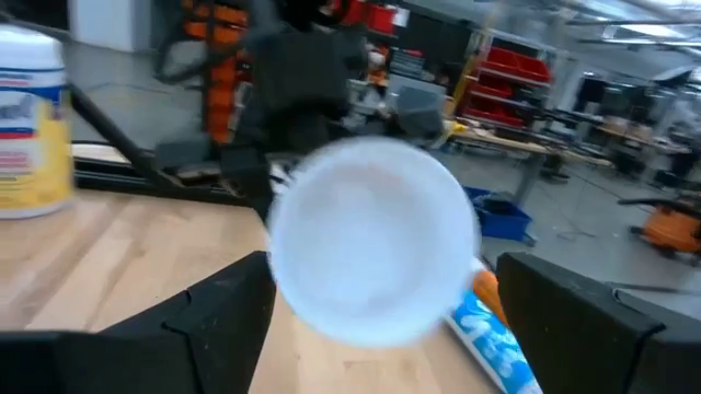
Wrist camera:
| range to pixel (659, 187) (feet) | 14.6 |
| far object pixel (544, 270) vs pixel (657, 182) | pixel (657, 182) |
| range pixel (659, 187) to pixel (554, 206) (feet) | 6.7 |
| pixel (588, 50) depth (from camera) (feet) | 15.4 |
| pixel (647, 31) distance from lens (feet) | 14.9 |
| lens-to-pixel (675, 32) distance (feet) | 14.6 |
